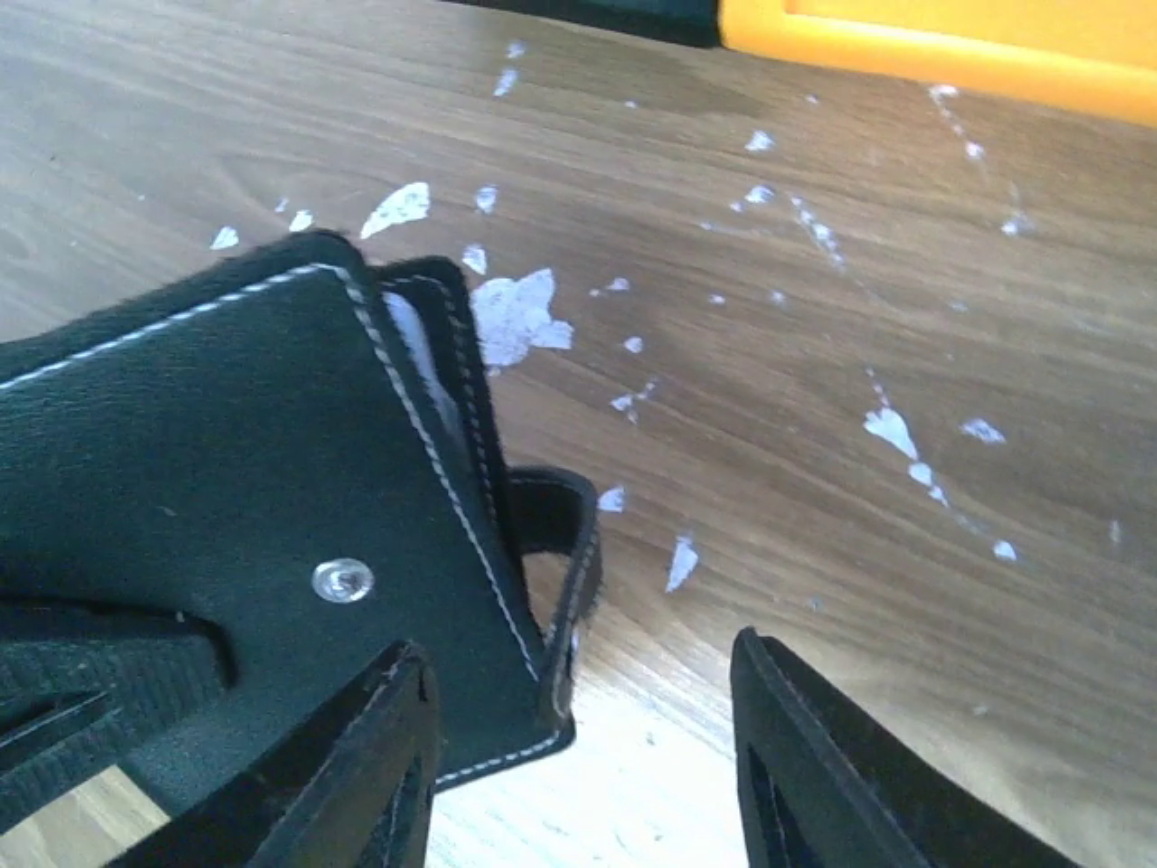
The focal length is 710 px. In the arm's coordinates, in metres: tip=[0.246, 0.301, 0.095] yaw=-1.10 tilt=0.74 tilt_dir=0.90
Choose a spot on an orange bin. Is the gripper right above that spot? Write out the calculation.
Orange bin: at (1081, 55)
Where the gripper would land: (705, 636)
Offset right in the picture ≈ 0.084 m
Offset up in the picture ≈ 0.109 m
Picture right, in the arm's axes = (cos(yaw), sin(yaw)) = (cos(-1.10), sin(-1.10)) = (0.454, -0.891)
Picture up, in the arm's axes = (-sin(yaw), cos(yaw)) = (0.891, 0.454)
Move = offset right × picture right + offset up × picture up = 0.084 × (0.454, -0.891) + 0.109 × (0.891, 0.454) = (0.135, -0.025) m
Target = tip + move = (0.246, 0.301) + (0.135, -0.025) = (0.381, 0.276) m
Length of the move = √(0.135² + (-0.025)²) = 0.137 m
Lined up (within 0.02 m)? 0.137 ≥ 0.02, so no
